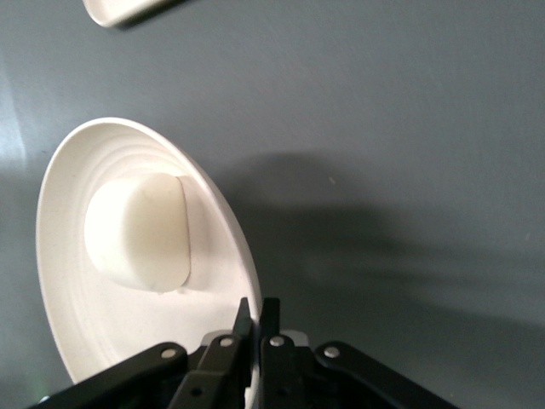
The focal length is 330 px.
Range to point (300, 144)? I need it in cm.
Approximately 23.0 cm.
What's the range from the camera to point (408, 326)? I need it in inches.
About 8.4 in.
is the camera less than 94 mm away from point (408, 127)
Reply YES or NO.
NO
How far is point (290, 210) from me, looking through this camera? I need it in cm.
Point (290, 210) sits about 24.5 cm away.
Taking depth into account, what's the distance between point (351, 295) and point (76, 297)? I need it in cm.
Just about 19.2 cm.
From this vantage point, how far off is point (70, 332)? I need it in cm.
The depth is 22.5 cm.
